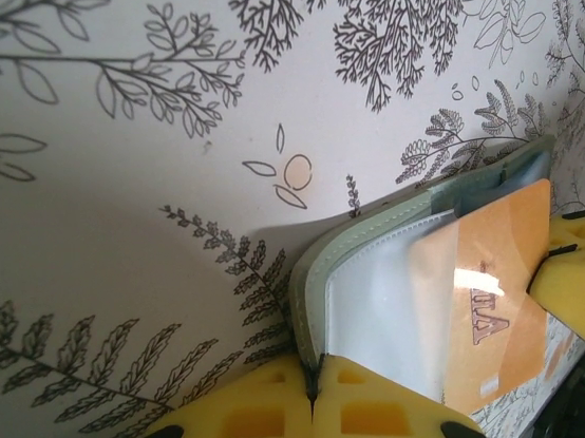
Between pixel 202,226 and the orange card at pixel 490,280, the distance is ten centimetres.
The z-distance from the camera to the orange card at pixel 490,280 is thirteen centimetres.
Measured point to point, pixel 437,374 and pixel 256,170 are ten centimetres apart.
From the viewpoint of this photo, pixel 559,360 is thirty-six centimetres away.
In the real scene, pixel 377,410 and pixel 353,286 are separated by three centimetres, point to point.
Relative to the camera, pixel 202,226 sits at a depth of seven centimetres.
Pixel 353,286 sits ten centimetres from the camera.
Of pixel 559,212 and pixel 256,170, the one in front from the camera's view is pixel 256,170.
